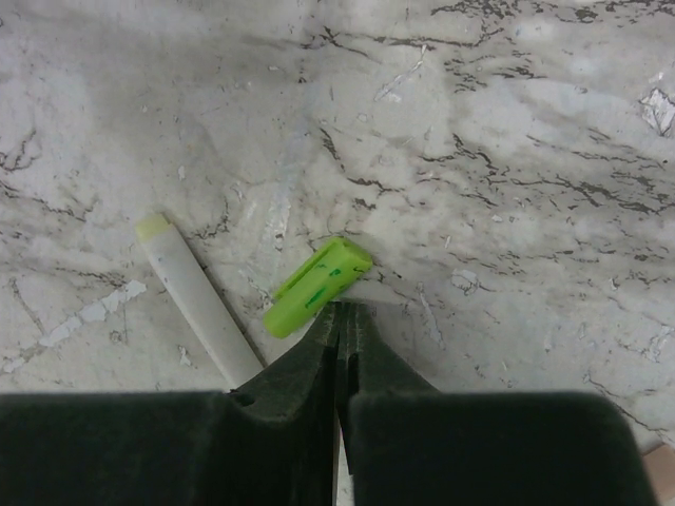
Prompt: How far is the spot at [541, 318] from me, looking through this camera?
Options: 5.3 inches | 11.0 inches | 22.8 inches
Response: 5.3 inches

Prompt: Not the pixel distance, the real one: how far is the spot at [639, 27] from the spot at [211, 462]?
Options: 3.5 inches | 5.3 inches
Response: 5.3 inches

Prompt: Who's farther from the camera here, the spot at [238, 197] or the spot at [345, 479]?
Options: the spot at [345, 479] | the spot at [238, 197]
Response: the spot at [238, 197]

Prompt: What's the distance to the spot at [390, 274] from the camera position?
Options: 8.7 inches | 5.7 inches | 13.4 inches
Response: 5.7 inches

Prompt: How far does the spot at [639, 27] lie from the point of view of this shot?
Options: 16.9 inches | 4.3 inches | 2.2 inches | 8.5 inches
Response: 4.3 inches

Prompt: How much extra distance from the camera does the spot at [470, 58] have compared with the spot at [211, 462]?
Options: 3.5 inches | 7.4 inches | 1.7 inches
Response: 3.5 inches

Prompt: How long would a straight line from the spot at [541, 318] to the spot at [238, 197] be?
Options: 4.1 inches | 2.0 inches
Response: 4.1 inches

